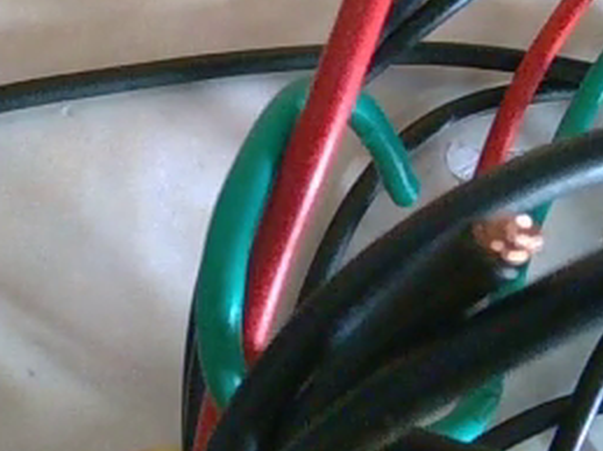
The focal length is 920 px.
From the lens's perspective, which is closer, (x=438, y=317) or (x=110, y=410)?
(x=438, y=317)

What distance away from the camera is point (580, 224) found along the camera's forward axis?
0.128 metres

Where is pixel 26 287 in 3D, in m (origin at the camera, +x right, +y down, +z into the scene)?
(-0.031, 0.007, 0.103)

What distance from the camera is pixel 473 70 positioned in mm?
127

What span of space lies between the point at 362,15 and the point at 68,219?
2.01 inches

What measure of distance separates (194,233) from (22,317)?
2.3 centimetres

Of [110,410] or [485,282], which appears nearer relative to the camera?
[485,282]

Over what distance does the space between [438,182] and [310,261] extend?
0.022 m

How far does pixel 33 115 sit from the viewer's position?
0.106 m

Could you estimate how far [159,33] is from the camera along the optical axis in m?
0.113

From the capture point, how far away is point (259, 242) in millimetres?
71

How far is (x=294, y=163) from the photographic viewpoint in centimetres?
7.0

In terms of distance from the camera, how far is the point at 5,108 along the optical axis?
0.105 m

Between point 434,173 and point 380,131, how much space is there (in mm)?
20

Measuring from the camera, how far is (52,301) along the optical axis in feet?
0.339

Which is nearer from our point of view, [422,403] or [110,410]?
[422,403]

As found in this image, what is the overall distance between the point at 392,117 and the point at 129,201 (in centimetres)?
3.7

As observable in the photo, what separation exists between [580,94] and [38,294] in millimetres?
66

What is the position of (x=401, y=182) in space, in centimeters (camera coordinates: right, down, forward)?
(1.2, -0.5, 11.0)

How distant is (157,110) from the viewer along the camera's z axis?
112mm

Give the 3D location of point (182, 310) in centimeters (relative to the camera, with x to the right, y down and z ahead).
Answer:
(-1.4, 1.0, 10.8)
